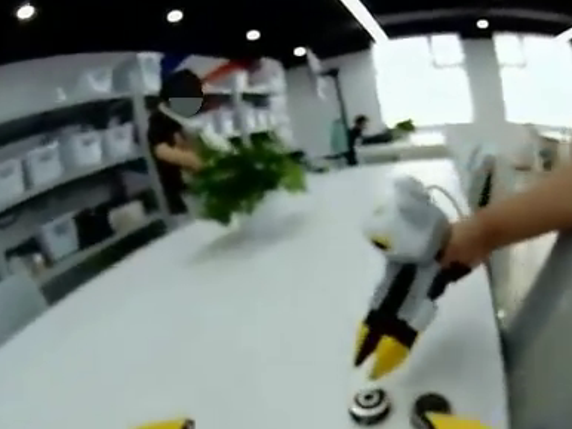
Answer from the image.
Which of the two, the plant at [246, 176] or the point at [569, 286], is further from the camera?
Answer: plant at [246, 176]
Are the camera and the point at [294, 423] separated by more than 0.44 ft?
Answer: Yes.
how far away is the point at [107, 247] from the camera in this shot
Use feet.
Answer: 8
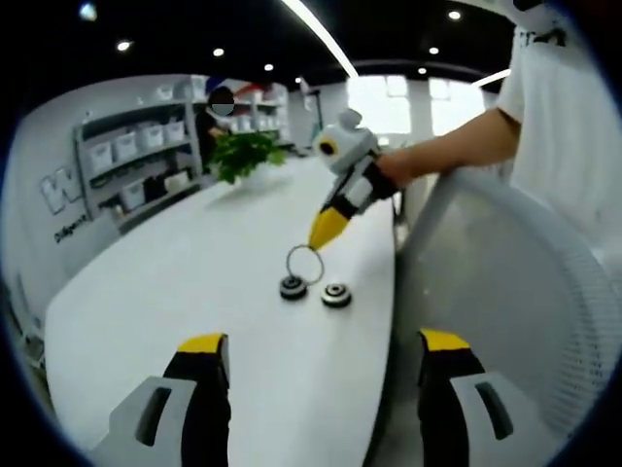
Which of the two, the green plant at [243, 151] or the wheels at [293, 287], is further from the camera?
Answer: green plant
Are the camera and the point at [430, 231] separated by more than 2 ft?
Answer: No.
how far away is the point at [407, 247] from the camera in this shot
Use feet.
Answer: 1
